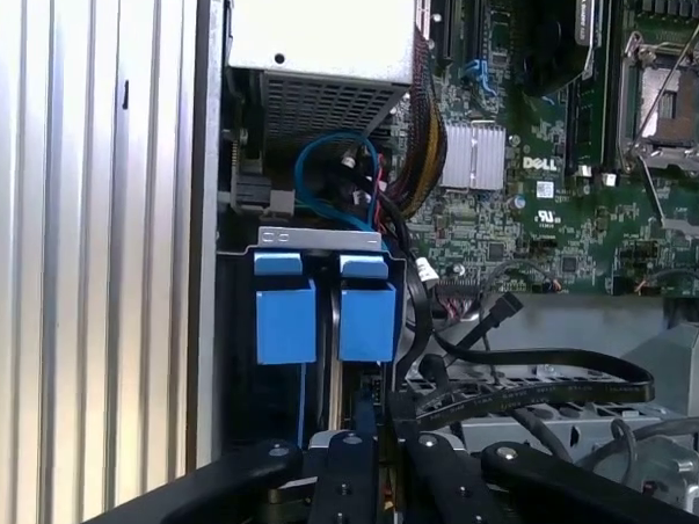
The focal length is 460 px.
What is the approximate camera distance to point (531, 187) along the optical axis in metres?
0.324

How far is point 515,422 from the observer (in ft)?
0.801

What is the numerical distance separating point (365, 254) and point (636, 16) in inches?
12.42

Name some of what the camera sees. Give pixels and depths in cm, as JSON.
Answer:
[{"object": "green circuit board", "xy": [551, 159], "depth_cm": 32.6}, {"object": "disk", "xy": [365, 311], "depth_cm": 16.6}, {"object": "finned silver heat sink", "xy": [472, 158], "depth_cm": 30.9}]

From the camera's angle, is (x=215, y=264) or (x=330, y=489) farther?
(x=215, y=264)

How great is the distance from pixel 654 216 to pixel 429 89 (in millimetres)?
227

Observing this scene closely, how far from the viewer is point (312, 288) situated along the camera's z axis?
0.164 meters

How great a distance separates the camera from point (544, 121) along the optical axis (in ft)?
1.061

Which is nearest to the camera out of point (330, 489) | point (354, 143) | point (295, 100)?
point (330, 489)

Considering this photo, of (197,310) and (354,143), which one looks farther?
(354,143)

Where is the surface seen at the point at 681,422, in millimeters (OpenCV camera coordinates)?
(159, 77, 218)

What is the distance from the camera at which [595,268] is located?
33.7 centimetres

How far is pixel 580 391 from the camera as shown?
179mm

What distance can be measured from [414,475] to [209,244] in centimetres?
8.9

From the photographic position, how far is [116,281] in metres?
0.295

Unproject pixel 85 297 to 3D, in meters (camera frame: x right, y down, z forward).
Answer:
(-0.171, 0.023, 0.291)

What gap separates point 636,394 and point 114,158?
1.022ft

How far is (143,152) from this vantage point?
29.7 cm
